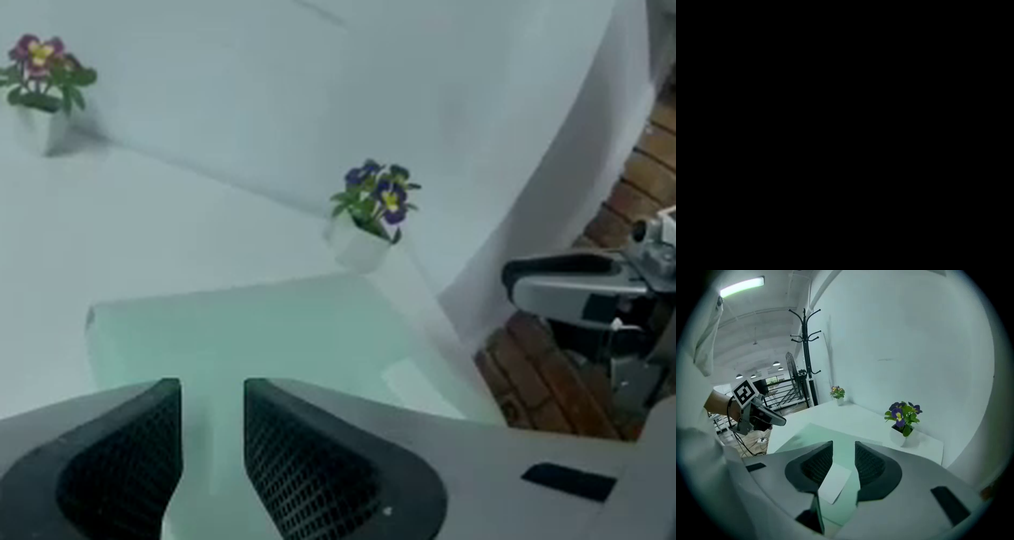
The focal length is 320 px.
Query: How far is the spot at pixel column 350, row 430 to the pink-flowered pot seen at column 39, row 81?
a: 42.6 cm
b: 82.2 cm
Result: a
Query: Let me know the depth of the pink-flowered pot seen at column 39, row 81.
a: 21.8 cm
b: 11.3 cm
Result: a
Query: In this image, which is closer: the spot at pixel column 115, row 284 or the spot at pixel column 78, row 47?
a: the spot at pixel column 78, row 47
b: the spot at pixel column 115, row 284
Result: b
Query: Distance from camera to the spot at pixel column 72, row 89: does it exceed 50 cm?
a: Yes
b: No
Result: b
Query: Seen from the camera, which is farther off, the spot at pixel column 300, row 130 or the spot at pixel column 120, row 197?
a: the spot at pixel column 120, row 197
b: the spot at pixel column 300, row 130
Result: b
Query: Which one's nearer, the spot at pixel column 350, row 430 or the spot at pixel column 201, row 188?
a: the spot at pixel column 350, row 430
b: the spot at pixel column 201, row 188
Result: a
